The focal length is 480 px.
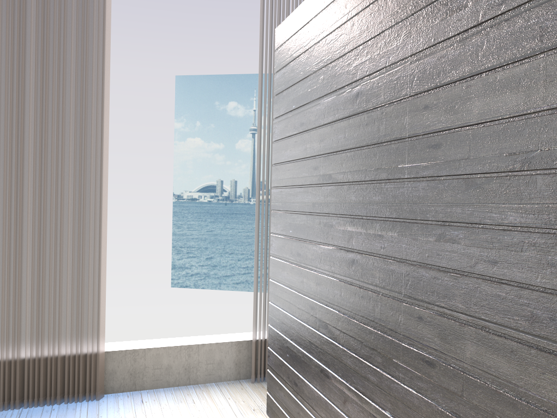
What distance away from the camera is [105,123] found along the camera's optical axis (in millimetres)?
2825

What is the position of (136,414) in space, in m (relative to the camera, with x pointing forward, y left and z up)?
(2.65, 0.78, -1.13)

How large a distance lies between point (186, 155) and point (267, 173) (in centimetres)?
3107

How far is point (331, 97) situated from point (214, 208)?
103 ft

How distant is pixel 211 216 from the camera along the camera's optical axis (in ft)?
109

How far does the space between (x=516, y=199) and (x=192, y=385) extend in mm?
2547

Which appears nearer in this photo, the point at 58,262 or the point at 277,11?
the point at 58,262

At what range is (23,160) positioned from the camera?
2.67m

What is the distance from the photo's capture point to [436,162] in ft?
4.49

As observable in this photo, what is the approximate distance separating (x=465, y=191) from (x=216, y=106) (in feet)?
108

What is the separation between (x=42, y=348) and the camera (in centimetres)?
272

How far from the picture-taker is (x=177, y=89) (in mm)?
33477

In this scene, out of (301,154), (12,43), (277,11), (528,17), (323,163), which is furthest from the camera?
(277,11)

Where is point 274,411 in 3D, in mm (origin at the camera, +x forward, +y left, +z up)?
(2584, 23, -1080)

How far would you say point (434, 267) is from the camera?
54.1 inches

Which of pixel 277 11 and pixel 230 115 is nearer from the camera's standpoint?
pixel 277 11

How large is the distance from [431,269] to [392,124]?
19.5 inches

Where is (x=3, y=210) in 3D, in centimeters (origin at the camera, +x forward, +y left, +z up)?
(264, 150, -1)

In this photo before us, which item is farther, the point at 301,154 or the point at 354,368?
the point at 301,154

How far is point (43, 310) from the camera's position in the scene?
107 inches

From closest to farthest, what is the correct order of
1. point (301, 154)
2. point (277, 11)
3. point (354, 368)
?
point (354, 368) < point (301, 154) < point (277, 11)

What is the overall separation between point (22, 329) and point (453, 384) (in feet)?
7.79

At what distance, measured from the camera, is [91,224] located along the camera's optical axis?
2800mm
